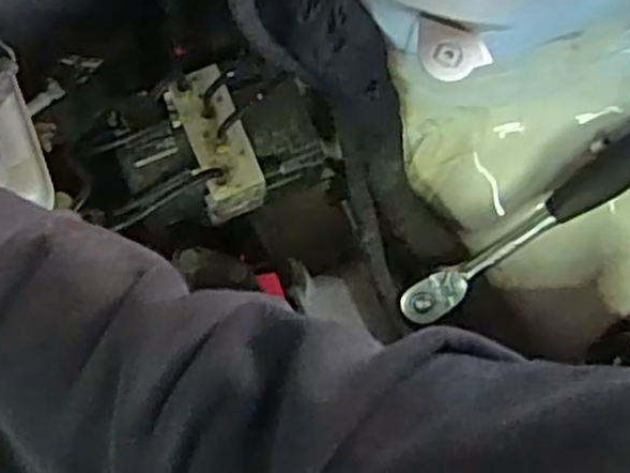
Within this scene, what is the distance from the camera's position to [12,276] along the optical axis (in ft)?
0.85

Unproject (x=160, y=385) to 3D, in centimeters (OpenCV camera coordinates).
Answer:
(-4.1, 4.0, 21.1)

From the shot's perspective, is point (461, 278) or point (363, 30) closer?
point (363, 30)

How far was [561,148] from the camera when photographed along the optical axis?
52.7 cm

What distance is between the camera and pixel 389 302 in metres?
0.55

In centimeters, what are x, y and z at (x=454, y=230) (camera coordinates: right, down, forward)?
(9.7, -0.4, 57.5)

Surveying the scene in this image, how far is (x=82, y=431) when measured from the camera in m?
0.21

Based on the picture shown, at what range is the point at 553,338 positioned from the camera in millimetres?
575

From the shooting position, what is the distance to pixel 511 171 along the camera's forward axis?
54.1cm

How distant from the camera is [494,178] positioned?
1.789 feet

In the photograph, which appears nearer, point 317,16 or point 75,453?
point 75,453

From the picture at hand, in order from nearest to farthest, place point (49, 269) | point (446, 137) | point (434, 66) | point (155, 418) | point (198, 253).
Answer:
1. point (155, 418)
2. point (49, 269)
3. point (434, 66)
4. point (446, 137)
5. point (198, 253)

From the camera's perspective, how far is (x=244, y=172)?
53.9 cm

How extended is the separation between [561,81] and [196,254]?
317mm

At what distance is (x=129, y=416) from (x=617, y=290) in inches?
17.16

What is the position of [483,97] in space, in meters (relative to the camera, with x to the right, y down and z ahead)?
(0.104, -0.086, 0.510)

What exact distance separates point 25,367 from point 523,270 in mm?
402

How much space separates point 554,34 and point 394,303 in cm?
19.7

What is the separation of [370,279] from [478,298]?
0.08 metres

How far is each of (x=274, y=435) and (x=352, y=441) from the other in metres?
0.02

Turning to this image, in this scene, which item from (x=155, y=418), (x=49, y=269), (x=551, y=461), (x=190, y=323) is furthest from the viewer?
(x=49, y=269)

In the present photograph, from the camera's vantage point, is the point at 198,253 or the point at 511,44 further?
the point at 198,253

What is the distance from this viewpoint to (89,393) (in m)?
0.21
